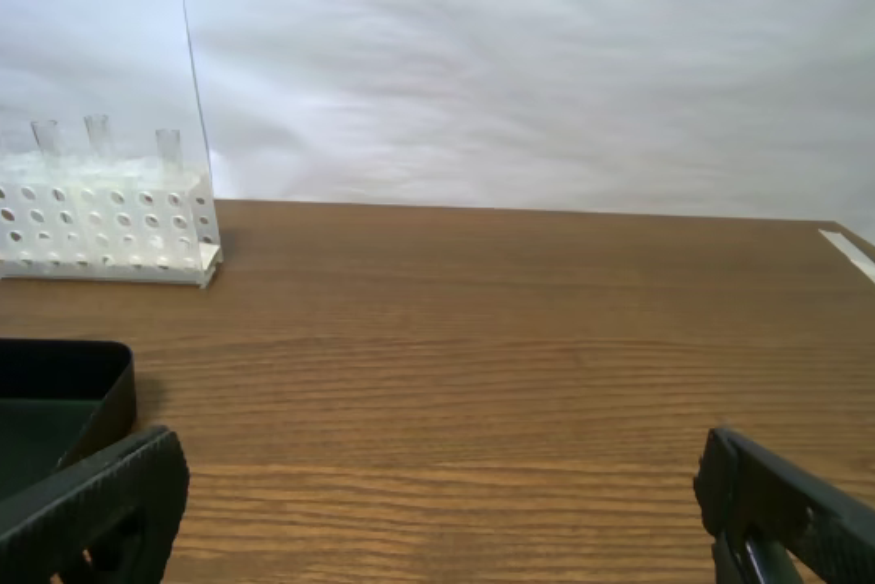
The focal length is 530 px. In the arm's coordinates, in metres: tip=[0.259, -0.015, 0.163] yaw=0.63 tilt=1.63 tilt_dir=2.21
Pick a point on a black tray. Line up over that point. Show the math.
Black tray: at (29, 399)
Where the gripper would land: below the image
Offset right in the image ≈ -0.259 m
Offset up in the image ≈ 0.161 m
Image right, in the arm's axes = (cos(yaw), sin(yaw)) = (cos(0.63), sin(0.63)) = (0.808, 0.589)
Image up, in the arm's axes = (-sin(yaw), cos(yaw)) = (-0.589, 0.808)
Move = offset right · image right + offset up · image up = -0.259 · (0.808, 0.589) + 0.161 · (-0.589, 0.808) = (-0.304, -0.022) m
Goal = tip + move = (0.259, -0.015) + (-0.304, -0.022) = (-0.045, -0.037) m
Length of the move = √((-0.304)² + (-0.022)²) = 0.305 m
Lined up before the move (within 0.02 m)? 0.305 ≥ 0.02, so no
